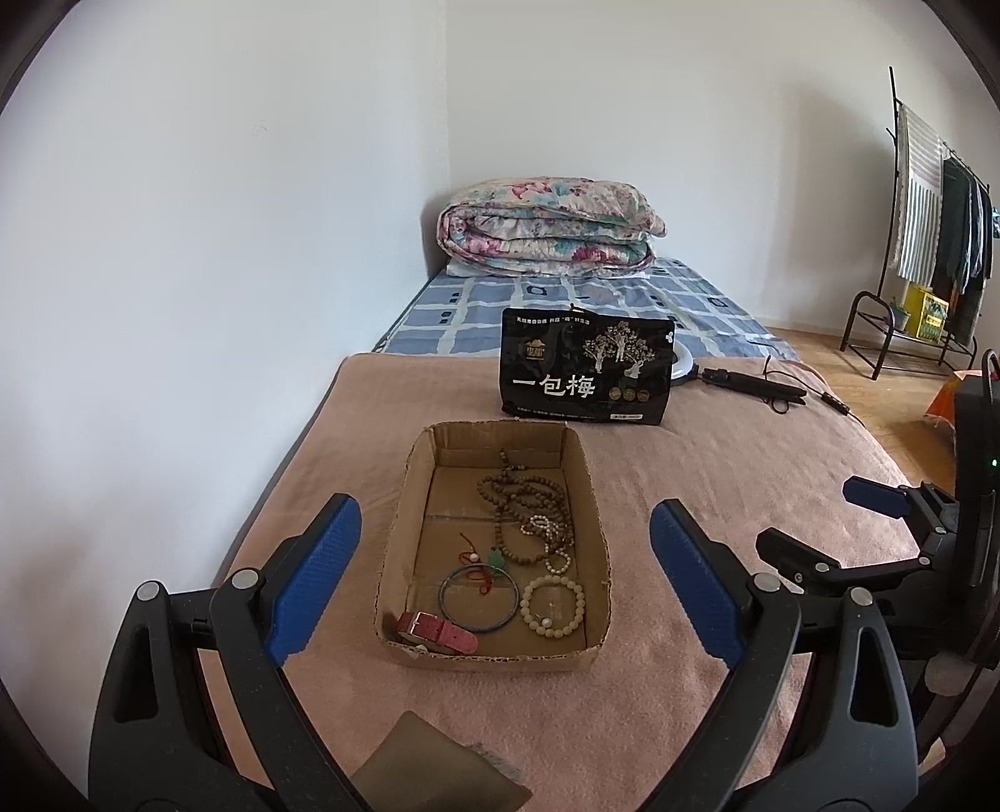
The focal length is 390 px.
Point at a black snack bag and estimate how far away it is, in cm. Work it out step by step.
Pixel: (588, 375)
Endpoints: (499, 360), (672, 369)
Size in the image = √((672 − 499)² + (369 − 360)²) = 173 px
Physical size ≈ 23.9 cm
Distance = focal length × physical size / size in the image = 390 × 23.9 / 173 = 53.9 cm
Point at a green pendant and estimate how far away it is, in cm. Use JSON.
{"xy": [495, 558], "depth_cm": 34.4}
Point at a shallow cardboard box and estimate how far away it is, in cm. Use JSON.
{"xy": [400, 531], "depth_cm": 32.4}
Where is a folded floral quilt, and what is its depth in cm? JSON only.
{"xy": [544, 228], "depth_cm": 115.2}
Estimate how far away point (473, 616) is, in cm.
29.2
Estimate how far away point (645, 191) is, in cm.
145.9
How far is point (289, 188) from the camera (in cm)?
42.6
